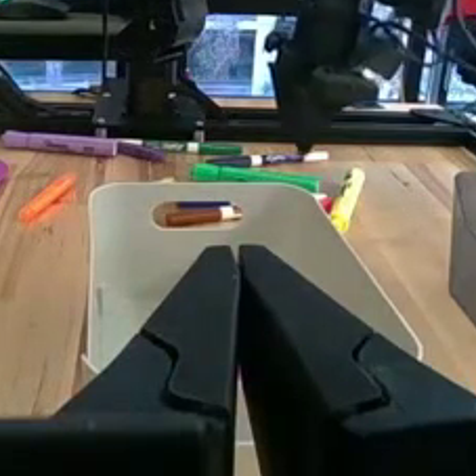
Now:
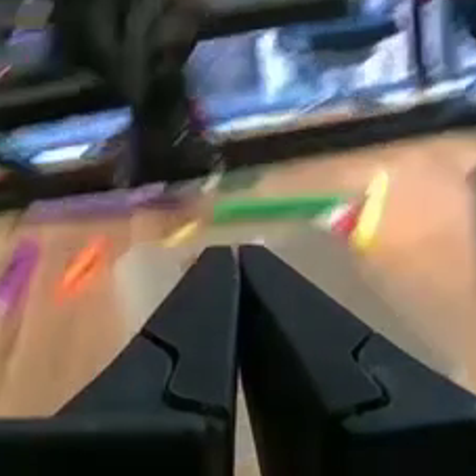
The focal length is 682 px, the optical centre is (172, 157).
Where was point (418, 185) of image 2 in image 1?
[395, 187]
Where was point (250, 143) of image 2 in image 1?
[238, 116]
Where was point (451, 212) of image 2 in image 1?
[426, 218]
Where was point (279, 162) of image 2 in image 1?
[261, 140]
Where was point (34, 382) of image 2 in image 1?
out of view
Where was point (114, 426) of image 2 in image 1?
on the gripper
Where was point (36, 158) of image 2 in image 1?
[21, 88]
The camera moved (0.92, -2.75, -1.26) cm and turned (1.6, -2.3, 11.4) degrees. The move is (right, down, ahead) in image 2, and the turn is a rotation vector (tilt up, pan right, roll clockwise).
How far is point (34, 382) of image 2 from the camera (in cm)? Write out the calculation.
Match in image 1: out of view, so can't triangulate
Depth ≈ 45.9 cm
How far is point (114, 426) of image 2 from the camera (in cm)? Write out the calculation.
Match in image 1: it moves with the camera, so can't triangulate
Depth ≈ 3.5 cm
